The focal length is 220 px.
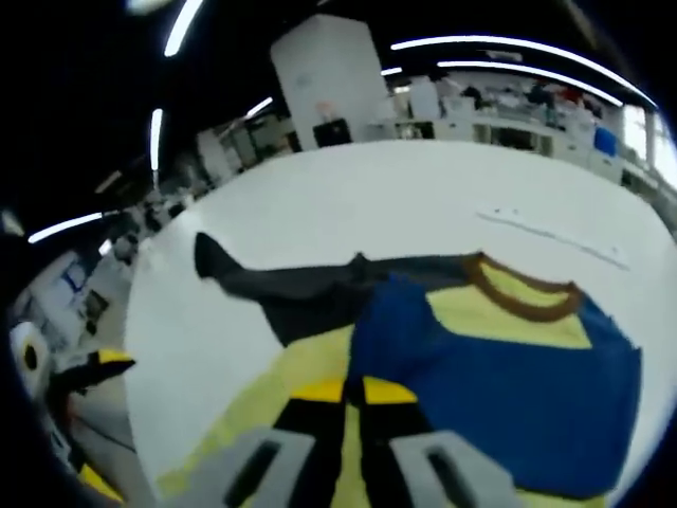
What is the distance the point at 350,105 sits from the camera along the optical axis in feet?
6.80

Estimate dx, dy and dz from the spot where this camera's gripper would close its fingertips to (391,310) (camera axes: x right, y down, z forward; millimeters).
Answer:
(16, -32, 7)

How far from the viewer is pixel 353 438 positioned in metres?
0.12

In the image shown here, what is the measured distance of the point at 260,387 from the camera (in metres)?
0.17

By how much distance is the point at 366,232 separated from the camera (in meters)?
0.33

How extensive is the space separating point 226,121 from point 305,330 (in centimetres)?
574.8

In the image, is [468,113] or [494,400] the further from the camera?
[468,113]

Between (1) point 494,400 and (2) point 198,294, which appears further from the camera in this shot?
(2) point 198,294

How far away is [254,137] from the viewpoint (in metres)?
4.26

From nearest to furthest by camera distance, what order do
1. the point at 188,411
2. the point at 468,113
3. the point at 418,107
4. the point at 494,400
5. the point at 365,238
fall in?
the point at 494,400 < the point at 188,411 < the point at 365,238 < the point at 468,113 < the point at 418,107

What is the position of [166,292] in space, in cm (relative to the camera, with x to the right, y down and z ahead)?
(-39.5, 4.1, 36.6)

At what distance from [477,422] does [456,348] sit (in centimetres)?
6.2

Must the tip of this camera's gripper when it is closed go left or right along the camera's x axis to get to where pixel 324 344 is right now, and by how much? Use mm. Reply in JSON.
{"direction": "left", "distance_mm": 32}

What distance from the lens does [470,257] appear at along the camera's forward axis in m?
0.22

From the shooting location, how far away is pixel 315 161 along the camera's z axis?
34.28 inches

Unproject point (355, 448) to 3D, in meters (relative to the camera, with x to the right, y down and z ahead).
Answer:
(0.006, 0.120, 0.118)

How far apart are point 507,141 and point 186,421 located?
11.076 feet

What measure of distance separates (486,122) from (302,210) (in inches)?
84.11

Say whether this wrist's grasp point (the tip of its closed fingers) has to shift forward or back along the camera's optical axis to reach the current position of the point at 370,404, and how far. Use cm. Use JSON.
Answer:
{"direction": "back", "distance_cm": 4.7}

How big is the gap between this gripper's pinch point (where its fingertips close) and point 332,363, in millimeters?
53

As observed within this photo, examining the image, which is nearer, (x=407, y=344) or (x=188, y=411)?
(x=407, y=344)

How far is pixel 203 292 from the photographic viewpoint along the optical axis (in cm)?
32.0

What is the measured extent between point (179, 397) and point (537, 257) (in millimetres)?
462

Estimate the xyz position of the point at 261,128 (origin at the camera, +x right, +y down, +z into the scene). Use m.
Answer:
(-1.984, -3.358, 4.065)

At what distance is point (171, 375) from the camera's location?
7.87 inches

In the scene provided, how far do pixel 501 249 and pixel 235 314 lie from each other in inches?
13.70

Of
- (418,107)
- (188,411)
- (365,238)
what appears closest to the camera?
(188,411)
